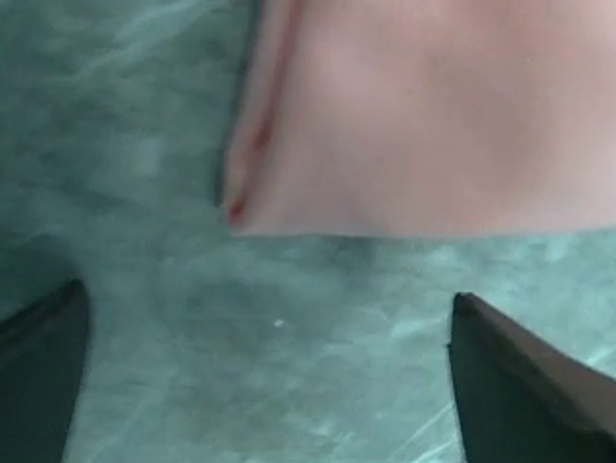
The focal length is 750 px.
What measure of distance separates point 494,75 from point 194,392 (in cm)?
10.2

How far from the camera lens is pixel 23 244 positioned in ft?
0.45

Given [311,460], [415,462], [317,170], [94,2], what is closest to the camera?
[94,2]

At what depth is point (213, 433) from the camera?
19.7 centimetres

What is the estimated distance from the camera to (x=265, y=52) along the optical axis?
0.13m

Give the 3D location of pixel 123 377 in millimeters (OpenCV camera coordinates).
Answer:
(-42, 33, 170)

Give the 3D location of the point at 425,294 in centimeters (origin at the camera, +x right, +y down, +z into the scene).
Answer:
(3.1, 1.7, 20.2)

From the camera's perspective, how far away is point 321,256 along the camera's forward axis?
0.575 feet

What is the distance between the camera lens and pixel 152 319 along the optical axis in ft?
0.54

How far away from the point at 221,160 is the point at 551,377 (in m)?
0.08

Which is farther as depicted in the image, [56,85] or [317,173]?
[317,173]

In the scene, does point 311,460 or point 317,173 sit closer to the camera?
point 317,173

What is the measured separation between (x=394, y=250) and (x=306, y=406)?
2.11 inches

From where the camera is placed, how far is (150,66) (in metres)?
0.13

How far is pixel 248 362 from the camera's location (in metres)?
0.19

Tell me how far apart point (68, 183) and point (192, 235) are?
1.16 inches

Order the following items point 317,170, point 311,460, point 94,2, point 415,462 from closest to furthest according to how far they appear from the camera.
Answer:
point 94,2, point 317,170, point 311,460, point 415,462

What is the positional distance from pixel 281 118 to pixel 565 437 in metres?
0.07

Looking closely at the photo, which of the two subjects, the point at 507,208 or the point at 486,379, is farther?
the point at 507,208

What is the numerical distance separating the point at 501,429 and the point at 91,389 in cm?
9.6

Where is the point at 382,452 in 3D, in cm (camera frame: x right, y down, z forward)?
(2.4, 7.1, 24.2)

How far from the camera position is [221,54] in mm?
133

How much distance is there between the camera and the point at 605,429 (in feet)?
0.27
